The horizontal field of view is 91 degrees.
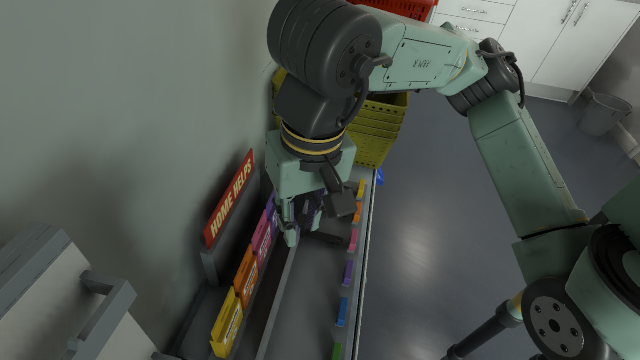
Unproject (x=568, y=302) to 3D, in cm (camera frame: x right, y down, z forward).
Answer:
(28.7, 14.1, 36.4)

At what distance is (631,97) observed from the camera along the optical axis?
8.373 ft

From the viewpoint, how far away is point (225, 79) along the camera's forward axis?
498 millimetres

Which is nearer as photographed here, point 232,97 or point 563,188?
point 563,188

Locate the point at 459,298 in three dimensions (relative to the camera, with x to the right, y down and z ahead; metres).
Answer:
(0.648, 0.550, 1.464)

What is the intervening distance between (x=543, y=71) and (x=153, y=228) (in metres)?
3.407

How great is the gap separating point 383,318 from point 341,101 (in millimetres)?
1306

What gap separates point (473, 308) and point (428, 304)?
0.209 meters

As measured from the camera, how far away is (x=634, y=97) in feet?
8.282

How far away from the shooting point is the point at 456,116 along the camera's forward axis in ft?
8.586

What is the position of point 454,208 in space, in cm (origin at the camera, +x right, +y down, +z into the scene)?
(79.7, 16.9, 186.9)

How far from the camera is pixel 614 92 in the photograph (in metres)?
2.735

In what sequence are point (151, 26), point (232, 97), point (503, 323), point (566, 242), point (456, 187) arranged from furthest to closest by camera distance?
point (456, 187), point (503, 323), point (232, 97), point (566, 242), point (151, 26)

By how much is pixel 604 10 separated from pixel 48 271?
137.95 inches

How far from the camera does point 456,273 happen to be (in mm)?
1557

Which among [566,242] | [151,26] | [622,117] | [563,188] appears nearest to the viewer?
[151,26]

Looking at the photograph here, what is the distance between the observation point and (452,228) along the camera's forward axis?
1759mm

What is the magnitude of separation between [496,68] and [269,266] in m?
0.497

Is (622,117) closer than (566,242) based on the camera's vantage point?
No

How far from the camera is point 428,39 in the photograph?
1.028 ft

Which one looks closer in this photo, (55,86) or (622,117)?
(55,86)

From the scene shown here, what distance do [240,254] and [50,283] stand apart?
0.432 metres

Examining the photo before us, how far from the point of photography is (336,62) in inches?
8.68
